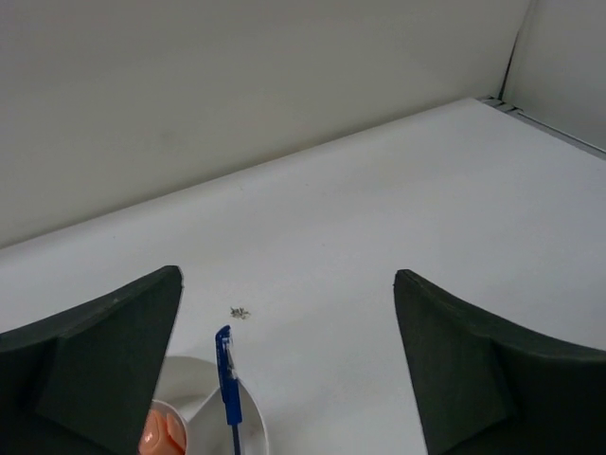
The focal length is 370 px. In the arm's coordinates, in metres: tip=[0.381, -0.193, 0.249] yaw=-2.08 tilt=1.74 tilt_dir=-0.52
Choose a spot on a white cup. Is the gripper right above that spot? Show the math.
White cup: pixel (258, 427)
Where the gripper would land: below the image
Gap right in the image ≈ -0.028 m
Gap up in the image ≈ -0.003 m
Image right, in the arm's axes = (cos(yaw), sin(yaw)) = (cos(-2.08), sin(-2.08)) = (-0.487, -0.873)
Image up, in the arm's axes = (-sin(yaw), cos(yaw)) = (0.873, -0.487)
Move = gap right × image right + gap up × image up = -0.028 × (-0.487, -0.873) + (-0.003) × (0.873, -0.487) = (0.011, 0.026) m
New position = tip + move = (0.381, -0.193) + (0.011, 0.026) = (0.392, -0.167) m
Distance to move = √(0.011² + 0.026²) = 0.028 m
Lined up (within 0.02 m)? 0.028 ≥ 0.02, so no
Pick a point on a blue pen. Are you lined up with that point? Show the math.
Blue pen: pixel (228, 384)
Where the gripper would land: below the image
Gap right in the image ≈ -0.049 m
Gap up in the image ≈ 0.020 m
Image right, in the arm's axes = (cos(yaw), sin(yaw)) = (cos(-2.08), sin(-2.08)) = (-0.487, -0.873)
Image up, in the arm's axes = (-sin(yaw), cos(yaw)) = (0.873, -0.487)
Move = gap right × image right + gap up × image up = -0.049 × (-0.487, -0.873) + 0.020 × (0.873, -0.487) = (0.041, 0.033) m
New position = tip + move = (0.381, -0.193) + (0.041, 0.033) = (0.422, -0.160) m
Distance to move = √(0.041² + 0.033²) = 0.053 m
Lined up (within 0.02 m)? 0.053 ≥ 0.02, so no
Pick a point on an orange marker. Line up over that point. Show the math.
Orange marker: pixel (162, 435)
Where the gripper would land: below the image
Gap right in the image ≈ -0.069 m
Gap up in the image ≈ -0.027 m, after correcting for the viewing angle (in raw pixels, the point is above the landing spot)
Image right, in the arm's axes = (cos(yaw), sin(yaw)) = (cos(-2.08), sin(-2.08)) = (-0.487, -0.873)
Image up, in the arm's axes = (-sin(yaw), cos(yaw)) = (0.873, -0.487)
Move = gap right × image right + gap up × image up = -0.069 × (-0.487, -0.873) + (-0.027) × (0.873, -0.487) = (0.010, 0.073) m
New position = tip + move = (0.381, -0.193) + (0.010, 0.073) = (0.391, -0.120) m
Distance to move = √(0.010² + 0.073²) = 0.074 m
Lined up already (within 0.02 m)? 0.074 ≥ 0.02, so no
